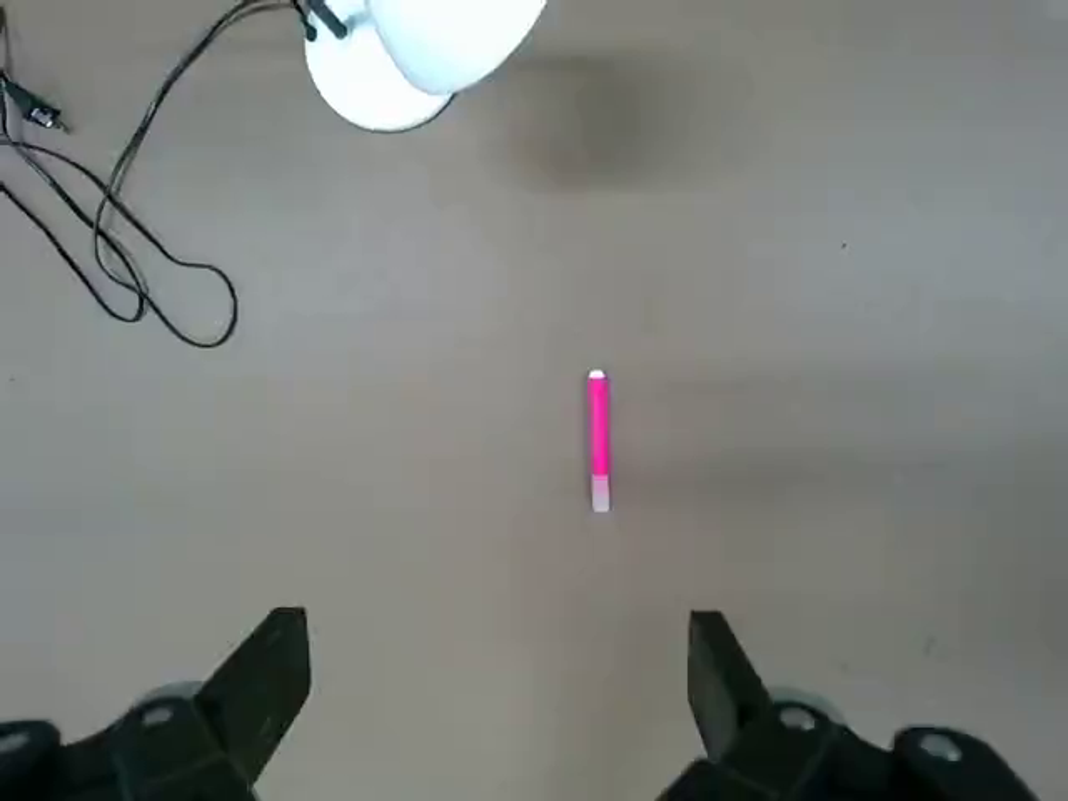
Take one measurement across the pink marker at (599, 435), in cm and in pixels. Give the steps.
Physical size: about 13.4 cm
Edge pixels: (597, 369), (602, 511)
Size in pixels = sqrt((602 - 597)^2 + (511 - 369)^2) = 142 px
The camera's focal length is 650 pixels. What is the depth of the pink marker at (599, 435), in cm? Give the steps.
Depth = focal length * physical size / size in pixels = 650 * 13.4 / 142 = 61.3 cm
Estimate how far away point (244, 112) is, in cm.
57.9
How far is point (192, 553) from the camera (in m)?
0.634
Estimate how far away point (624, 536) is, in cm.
62.3
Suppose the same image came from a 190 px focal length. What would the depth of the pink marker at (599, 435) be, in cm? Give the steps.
Depth = focal length * physical size / size in pixels = 190 * 13.4 / 142 = 17.9 cm
